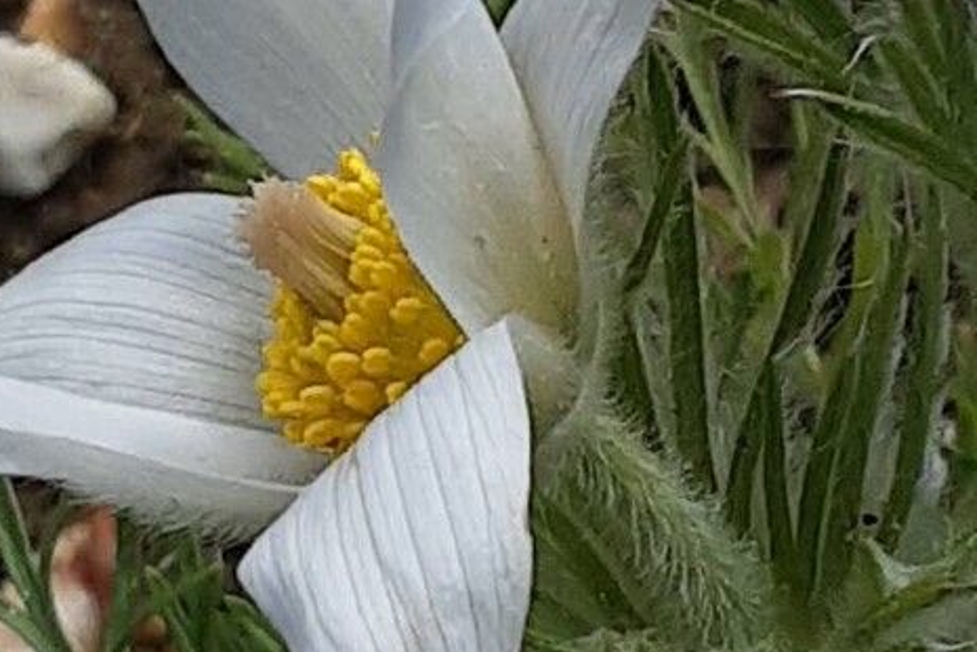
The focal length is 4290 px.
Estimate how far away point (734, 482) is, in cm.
30.1
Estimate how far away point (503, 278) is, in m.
0.281
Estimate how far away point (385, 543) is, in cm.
26.6
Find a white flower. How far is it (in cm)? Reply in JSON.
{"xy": [316, 91], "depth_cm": 29.7}
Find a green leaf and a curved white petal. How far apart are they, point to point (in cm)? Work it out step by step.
Green leaf: at (681, 291), depth ≈ 29.4 cm
Curved white petal: at (91, 377), depth ≈ 29.4 cm
Offset in the image plane ≈ 4.1 cm
Depth offset = 29.4 - 29.4 = 0.0 cm
Total distance = √(offset in the image plane² + depth offset²) = √(4.1² + 0.0²) = 4.1 cm
